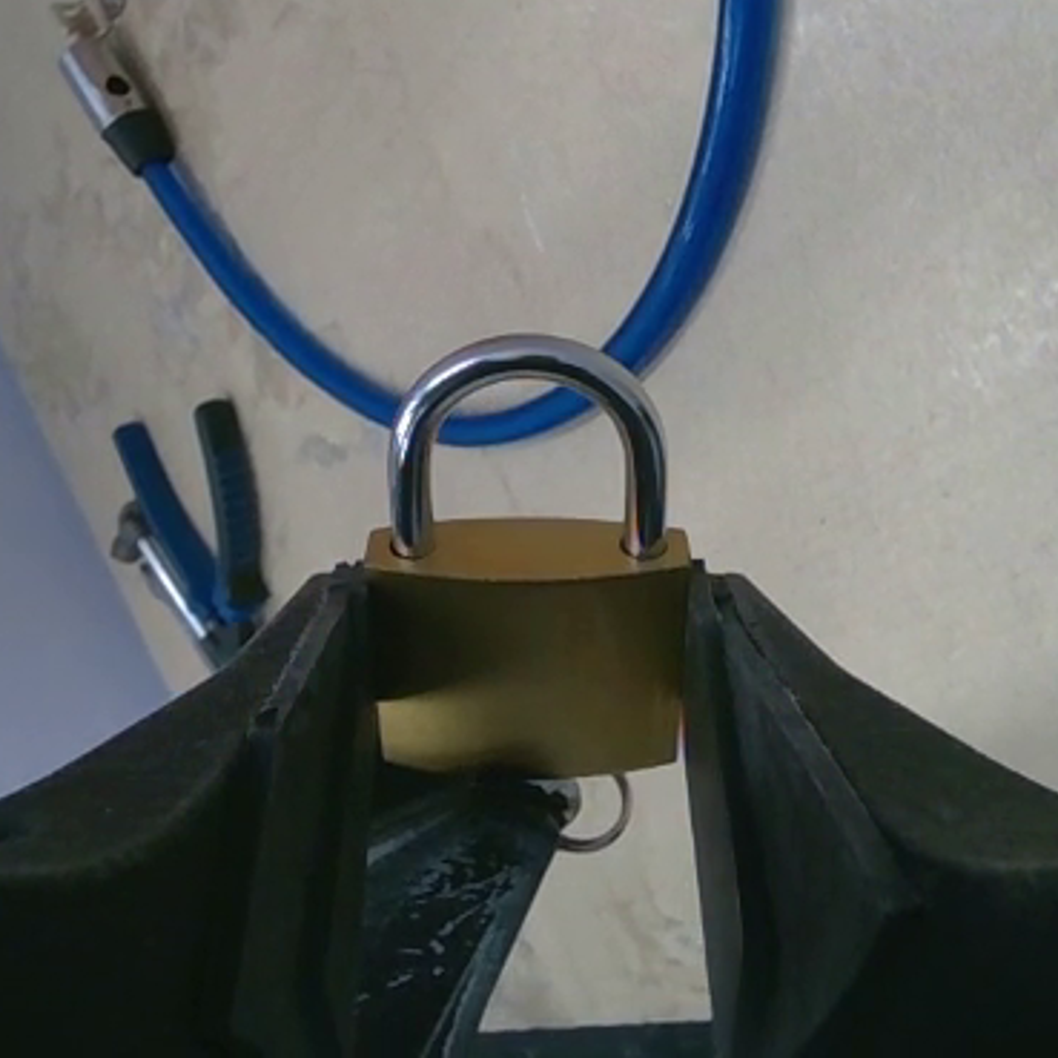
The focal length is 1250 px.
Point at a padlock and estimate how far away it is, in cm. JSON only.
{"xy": [526, 606], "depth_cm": 14.4}
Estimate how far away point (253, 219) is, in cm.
50.5
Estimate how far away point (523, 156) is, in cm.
38.2
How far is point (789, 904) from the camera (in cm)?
9.9
